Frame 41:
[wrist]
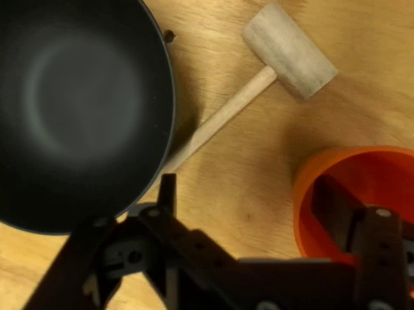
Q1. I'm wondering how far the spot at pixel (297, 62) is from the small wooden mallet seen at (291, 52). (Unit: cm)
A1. 0.8cm

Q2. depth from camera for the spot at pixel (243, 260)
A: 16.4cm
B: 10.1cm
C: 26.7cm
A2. B: 10.1cm

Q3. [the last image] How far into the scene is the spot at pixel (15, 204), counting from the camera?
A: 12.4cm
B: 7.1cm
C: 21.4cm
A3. C: 21.4cm

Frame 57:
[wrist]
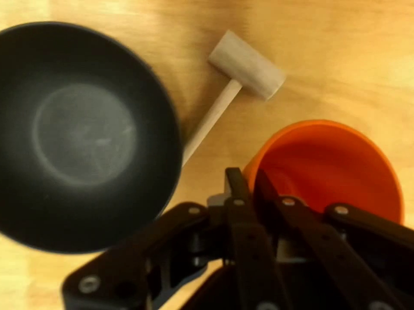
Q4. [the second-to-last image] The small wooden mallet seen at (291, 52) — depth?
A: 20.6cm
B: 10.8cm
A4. A: 20.6cm

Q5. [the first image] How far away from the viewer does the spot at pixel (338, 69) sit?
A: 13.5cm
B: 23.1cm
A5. B: 23.1cm

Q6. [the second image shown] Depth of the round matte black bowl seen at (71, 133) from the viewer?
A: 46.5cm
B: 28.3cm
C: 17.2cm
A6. B: 28.3cm

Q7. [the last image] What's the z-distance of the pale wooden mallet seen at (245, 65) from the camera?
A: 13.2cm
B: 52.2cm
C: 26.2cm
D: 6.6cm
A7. C: 26.2cm

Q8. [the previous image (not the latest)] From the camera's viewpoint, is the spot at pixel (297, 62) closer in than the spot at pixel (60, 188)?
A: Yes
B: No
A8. A: Yes

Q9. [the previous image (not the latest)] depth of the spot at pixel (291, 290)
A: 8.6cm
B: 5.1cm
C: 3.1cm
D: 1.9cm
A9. A: 8.6cm

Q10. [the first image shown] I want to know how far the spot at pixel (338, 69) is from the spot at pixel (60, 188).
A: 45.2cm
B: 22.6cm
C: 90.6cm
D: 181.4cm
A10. B: 22.6cm

